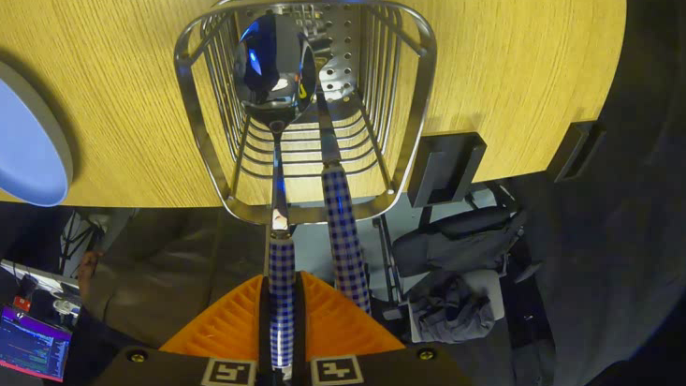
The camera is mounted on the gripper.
Distance from camera: which is greater, the fork @ (344, 233) or the surface at (492, 210)?
Answer:
the surface at (492, 210)
how far away is the fork @ (344, 233) from the surface at (142, 330)
Answer:
roughly 0.348 meters
Give me the difference in range between the surface at (55, 214) and the surface at (109, 123), the first being farther.
Answer:
roughly 1.014 meters
Would you say the surface at (445, 62) is behind the surface at (293, 169), depth-wise, from the camera's view? (yes/no)
Answer:
no
how far away is the surface at (119, 188) from the surface at (109, 123)
Answer:
roughly 0.098 meters
